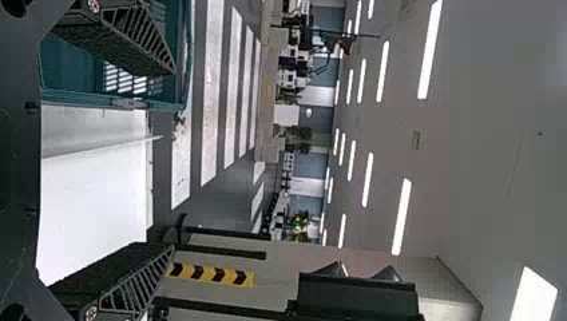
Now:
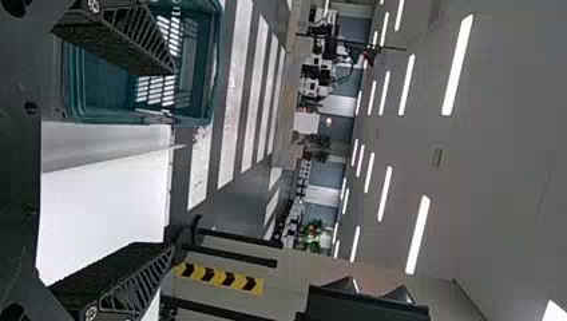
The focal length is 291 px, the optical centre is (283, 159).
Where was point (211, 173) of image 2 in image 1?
[194, 169]
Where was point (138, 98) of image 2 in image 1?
[108, 87]
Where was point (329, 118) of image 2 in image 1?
[309, 109]
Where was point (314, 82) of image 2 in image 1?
[292, 73]
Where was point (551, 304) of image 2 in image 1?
[527, 270]
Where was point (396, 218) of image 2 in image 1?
[380, 202]
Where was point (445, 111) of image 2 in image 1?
[421, 95]
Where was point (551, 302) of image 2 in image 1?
[527, 269]
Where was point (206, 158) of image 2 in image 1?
[187, 155]
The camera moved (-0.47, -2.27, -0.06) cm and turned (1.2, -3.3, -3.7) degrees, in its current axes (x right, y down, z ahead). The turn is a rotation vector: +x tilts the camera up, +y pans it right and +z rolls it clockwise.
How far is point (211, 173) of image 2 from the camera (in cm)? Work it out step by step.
In image 1: (194, 169)
Lens distortion: small
Without the rotation = (194, 169) rotated by (-1.2, 3.3, 3.7) degrees = (211, 170)
Disparity in y = 170 - 173 = -3 px, too small to triangulate
Estimated depth ≈ 310.5 cm
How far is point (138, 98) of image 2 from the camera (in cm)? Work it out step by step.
In image 1: (108, 87)
Lens distortion: small
Without the rotation = (108, 87) rotated by (-1.2, 3.3, 3.7) degrees = (135, 85)
Disparity in y = 85 - 98 = -13 px
Pixels from centre = 85 - 159 = -74 px
Depth = (focal length · move down - pixels from centre · move ahead) / disparity = (291 · (-2.27) - (-74) · (-0.06)) / (-13) = (-660.57 - 4.44) / (-13) = -665.01 / (-13) = 51.2 cm
